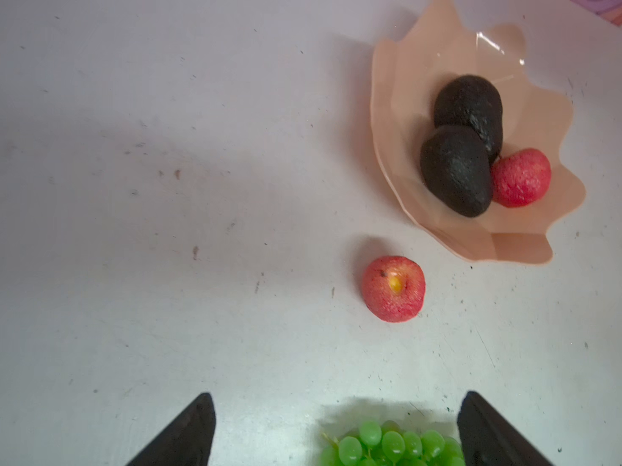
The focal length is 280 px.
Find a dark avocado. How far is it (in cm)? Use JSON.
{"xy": [454, 164], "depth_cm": 26.7}
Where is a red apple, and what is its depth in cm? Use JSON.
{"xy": [392, 286], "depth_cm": 23.7}
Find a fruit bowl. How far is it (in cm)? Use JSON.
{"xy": [440, 51], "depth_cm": 30.3}
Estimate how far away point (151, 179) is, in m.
0.231
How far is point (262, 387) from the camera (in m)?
0.233
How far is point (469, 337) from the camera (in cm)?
30.3
